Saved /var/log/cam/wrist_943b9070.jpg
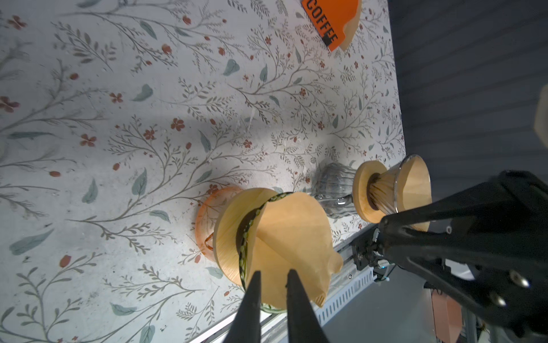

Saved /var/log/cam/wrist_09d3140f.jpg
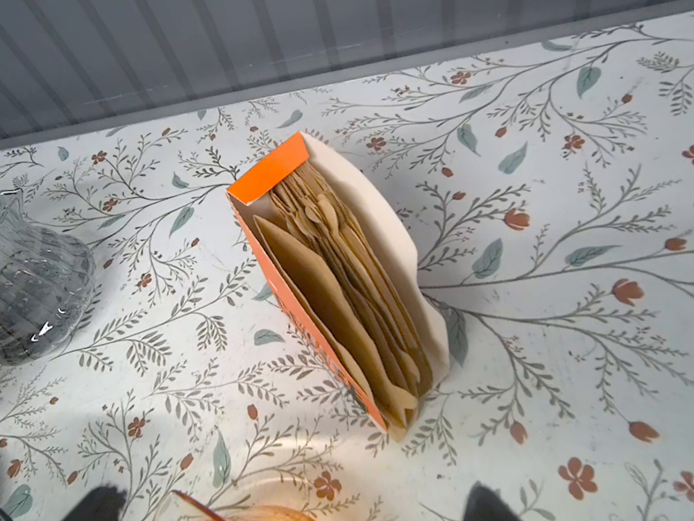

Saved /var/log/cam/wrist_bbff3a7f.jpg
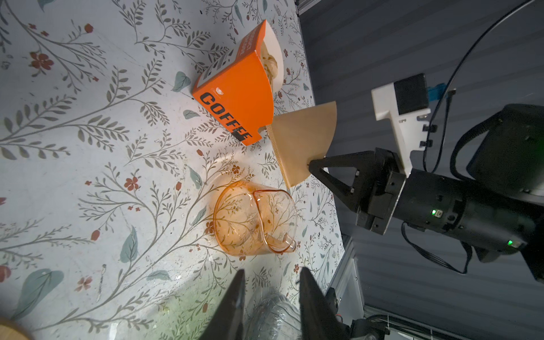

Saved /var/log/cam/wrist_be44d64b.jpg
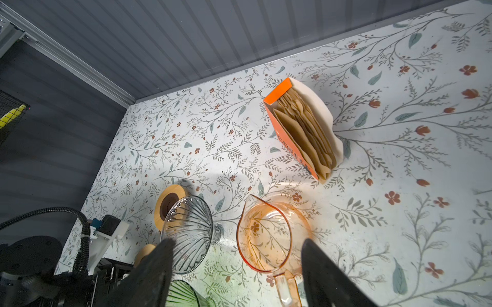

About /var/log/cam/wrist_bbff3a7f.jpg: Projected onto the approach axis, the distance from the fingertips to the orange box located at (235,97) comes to 7.3in.
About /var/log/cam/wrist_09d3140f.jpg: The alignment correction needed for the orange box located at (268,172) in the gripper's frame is 0.4in left and 0.3in up.
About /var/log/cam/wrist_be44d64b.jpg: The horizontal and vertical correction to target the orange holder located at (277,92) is 2.6in right and 1.6in up.
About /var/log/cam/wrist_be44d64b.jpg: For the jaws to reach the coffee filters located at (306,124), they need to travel 4.2in right, 0.1in up and 7.2in forward.
